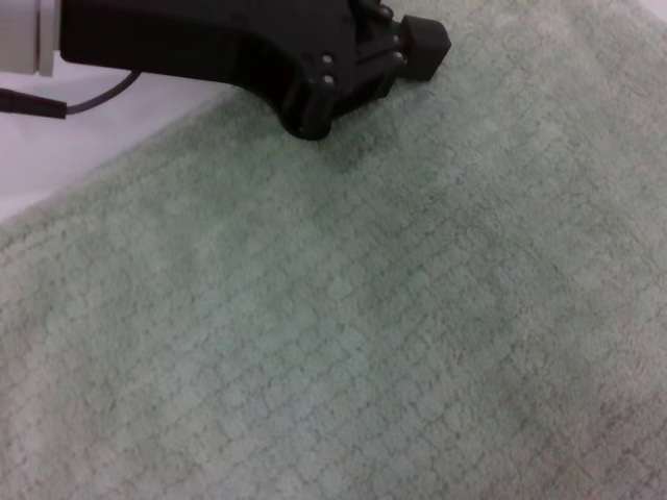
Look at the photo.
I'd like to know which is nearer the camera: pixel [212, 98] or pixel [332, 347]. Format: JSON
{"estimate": "pixel [332, 347]"}
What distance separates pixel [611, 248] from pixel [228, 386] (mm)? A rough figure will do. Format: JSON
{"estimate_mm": 146}
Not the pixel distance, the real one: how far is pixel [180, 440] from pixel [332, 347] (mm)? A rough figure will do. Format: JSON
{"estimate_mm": 60}
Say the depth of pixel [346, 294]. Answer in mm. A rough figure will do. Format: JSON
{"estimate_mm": 231}
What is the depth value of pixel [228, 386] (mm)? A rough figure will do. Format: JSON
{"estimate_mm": 221}
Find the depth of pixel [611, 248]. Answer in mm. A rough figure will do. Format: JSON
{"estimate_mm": 232}
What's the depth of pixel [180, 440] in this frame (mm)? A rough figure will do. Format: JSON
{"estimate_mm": 214}
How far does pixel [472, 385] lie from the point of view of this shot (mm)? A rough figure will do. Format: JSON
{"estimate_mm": 214}
